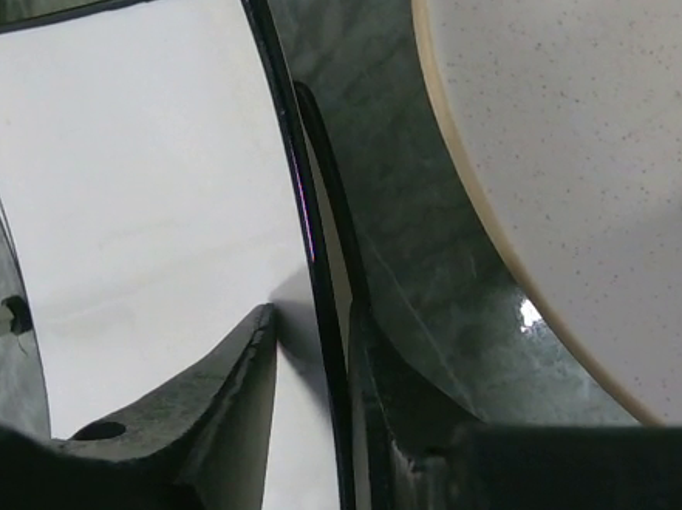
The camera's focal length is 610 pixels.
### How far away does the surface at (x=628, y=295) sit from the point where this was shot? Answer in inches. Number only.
4.6

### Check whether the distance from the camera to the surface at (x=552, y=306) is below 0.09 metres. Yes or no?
No.

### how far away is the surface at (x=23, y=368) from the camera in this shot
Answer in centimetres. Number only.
38.4

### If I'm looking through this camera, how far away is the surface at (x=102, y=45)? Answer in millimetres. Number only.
163

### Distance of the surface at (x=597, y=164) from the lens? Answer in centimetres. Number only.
12.0

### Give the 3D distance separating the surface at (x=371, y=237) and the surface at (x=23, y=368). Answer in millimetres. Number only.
302

